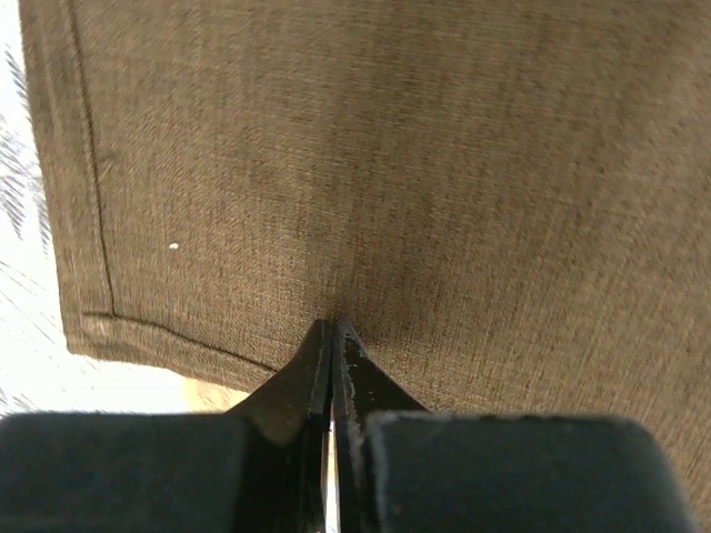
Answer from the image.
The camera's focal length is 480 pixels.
> Which one's further back, point (94, 352) or point (102, 164)?
point (94, 352)
> Which one's further back, point (301, 223) or point (472, 87)?
point (301, 223)
> Which one's further back, point (191, 319) or point (551, 202)?
point (191, 319)
> Distance between point (569, 149) and point (191, 319) please
(in mm) Just the number.
126
> distance camera point (569, 149)
(in mm) Just the number.
110
